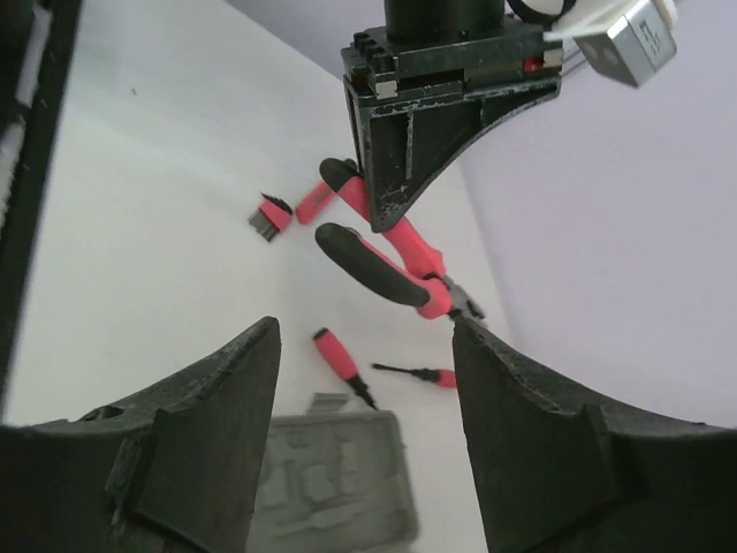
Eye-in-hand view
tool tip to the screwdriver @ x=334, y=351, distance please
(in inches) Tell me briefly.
Straight-line range from the fingertips to the screwdriver @ x=334, y=351: 12 inches.
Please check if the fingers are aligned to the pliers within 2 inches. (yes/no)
No.
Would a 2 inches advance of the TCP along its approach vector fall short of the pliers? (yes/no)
Yes.
